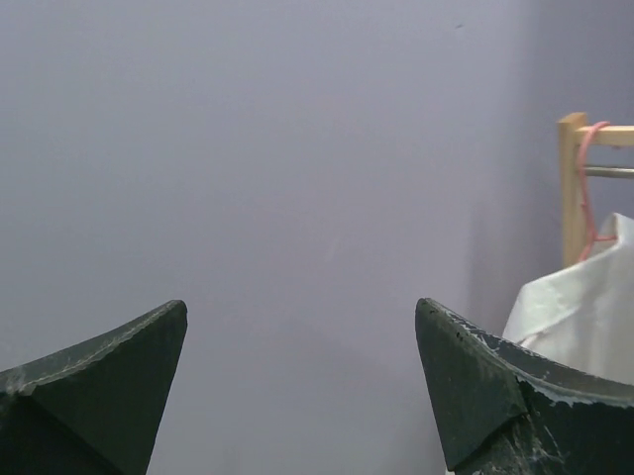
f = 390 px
Q: Determine whether the white garment at (571, 317) is within 200 millimeters of the end-effector fingertips.
A: No.
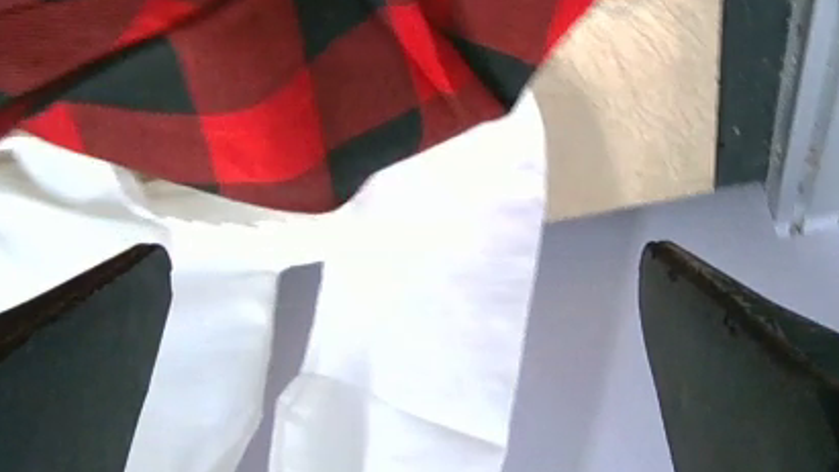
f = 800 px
Q: Determine whether the large white garment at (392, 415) is within 130 millimeters of the end-effector fingertips.
A: No.
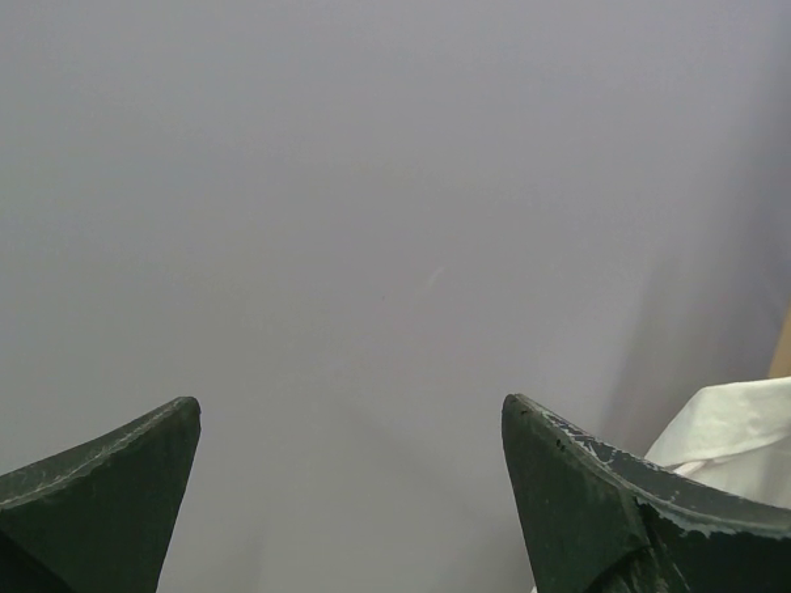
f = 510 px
Q: Determine whether the white garment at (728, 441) is within 100 millimeters of the end-effector fingertips.
A: No.
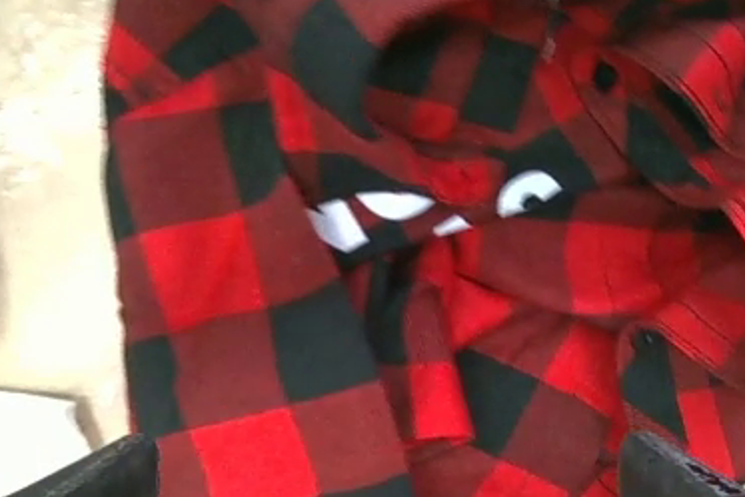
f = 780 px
Q: Determine whether the plaid cloth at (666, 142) is within 500 millimeters of the end-effector fingertips.
A: Yes.
